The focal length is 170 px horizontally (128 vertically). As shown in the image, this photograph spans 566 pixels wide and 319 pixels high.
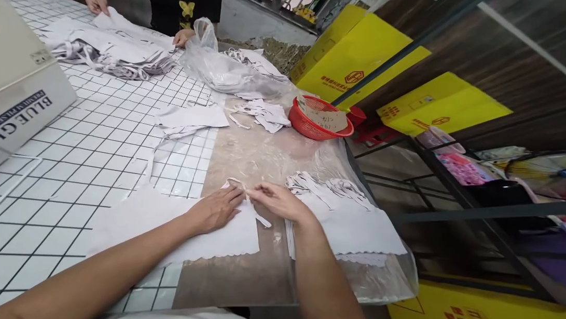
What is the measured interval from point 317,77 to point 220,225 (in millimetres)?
1683

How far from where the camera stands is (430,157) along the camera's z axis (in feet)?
5.171

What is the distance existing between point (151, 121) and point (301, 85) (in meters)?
1.524

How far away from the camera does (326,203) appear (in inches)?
17.94

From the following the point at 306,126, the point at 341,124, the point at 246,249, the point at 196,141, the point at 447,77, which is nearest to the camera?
the point at 246,249

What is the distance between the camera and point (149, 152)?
0.330 m

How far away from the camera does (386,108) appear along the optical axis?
2450mm

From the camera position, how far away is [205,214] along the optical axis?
0.300 meters

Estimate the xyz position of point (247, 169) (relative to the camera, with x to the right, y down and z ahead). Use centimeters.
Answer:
(-10.5, 3.8, 46.7)

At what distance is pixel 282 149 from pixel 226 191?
29.9 centimetres

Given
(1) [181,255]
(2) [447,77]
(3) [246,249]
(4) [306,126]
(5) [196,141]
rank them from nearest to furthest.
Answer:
1. (1) [181,255]
2. (3) [246,249]
3. (5) [196,141]
4. (4) [306,126]
5. (2) [447,77]

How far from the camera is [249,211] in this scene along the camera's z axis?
39.4 centimetres

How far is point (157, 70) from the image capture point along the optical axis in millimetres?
467

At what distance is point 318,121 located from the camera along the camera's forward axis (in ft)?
2.758

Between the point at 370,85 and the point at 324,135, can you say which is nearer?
the point at 324,135

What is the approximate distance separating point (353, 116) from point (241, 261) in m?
2.235

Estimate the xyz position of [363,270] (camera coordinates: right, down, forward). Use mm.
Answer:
(190, 370, 505)

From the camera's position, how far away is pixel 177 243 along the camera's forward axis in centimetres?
25.6

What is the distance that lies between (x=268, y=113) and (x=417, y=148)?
147.7 centimetres

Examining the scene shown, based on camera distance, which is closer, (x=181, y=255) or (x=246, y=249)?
(x=181, y=255)

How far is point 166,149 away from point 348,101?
1919mm

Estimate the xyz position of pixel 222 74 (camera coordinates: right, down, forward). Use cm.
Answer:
(-22.4, -42.4, 56.8)
